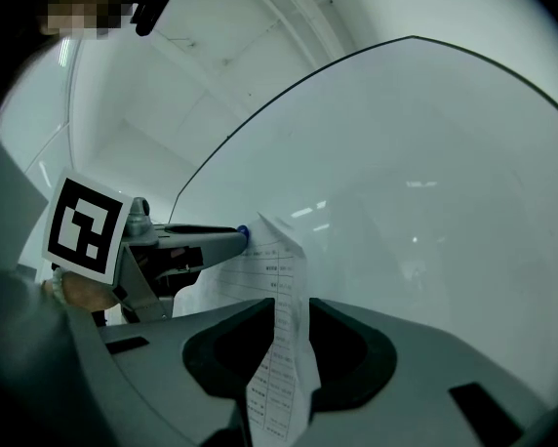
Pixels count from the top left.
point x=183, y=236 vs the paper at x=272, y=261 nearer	Point x=183, y=236.
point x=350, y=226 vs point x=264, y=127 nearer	Point x=350, y=226.
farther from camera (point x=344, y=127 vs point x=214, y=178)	Point x=214, y=178.
